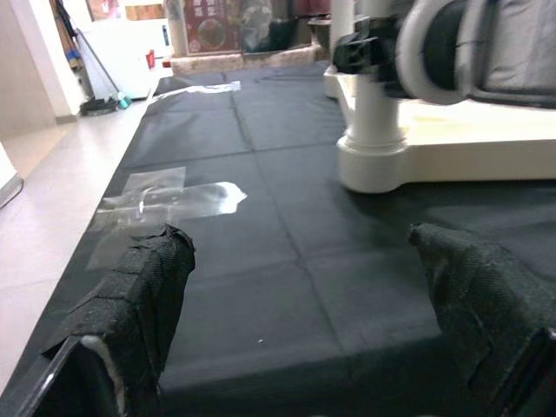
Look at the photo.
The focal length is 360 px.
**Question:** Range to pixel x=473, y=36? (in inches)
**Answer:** 5.9

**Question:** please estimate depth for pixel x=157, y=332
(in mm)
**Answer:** 76

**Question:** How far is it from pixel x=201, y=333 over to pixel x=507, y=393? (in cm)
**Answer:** 14.7

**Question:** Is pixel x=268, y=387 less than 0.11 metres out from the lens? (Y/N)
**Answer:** N

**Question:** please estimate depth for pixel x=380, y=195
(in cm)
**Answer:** 29.3

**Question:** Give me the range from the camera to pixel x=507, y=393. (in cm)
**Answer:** 6.5

